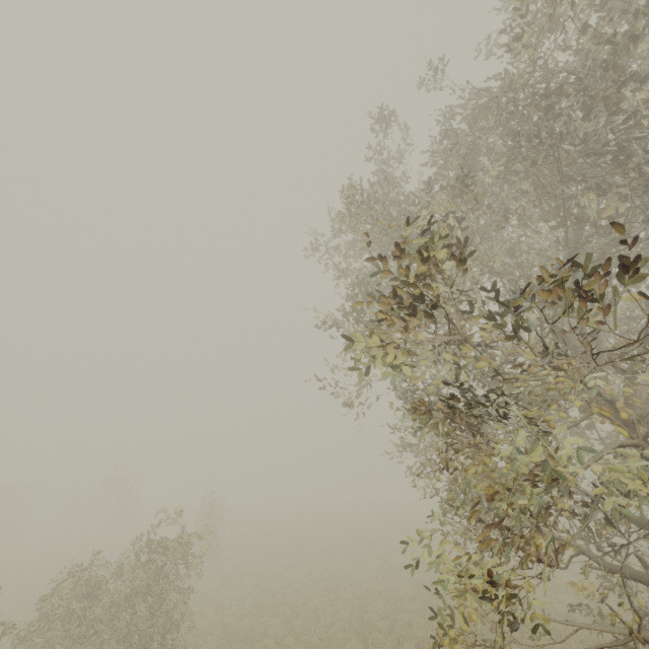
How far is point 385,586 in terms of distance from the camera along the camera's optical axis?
16.1 meters

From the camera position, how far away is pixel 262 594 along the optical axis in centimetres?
1619

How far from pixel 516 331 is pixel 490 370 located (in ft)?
11.9

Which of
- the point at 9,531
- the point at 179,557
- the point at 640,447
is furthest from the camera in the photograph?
the point at 9,531

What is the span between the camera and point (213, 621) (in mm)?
13281

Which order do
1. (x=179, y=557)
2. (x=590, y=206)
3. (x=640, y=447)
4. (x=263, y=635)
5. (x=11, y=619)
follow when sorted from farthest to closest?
1. (x=11, y=619)
2. (x=263, y=635)
3. (x=179, y=557)
4. (x=590, y=206)
5. (x=640, y=447)

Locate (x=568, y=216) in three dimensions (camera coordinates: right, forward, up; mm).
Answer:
(4788, 6371, 2120)

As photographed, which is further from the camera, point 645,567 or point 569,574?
point 569,574

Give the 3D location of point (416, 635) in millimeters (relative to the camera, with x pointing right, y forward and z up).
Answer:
(3259, 11523, -11037)

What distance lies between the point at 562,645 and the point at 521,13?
16.4m

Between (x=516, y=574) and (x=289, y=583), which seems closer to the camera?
(x=516, y=574)

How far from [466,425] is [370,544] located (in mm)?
25397

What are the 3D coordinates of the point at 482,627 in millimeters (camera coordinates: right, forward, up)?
(5417, 11148, -10399)

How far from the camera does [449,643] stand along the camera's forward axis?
472 cm

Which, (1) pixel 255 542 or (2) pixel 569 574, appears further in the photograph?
(1) pixel 255 542
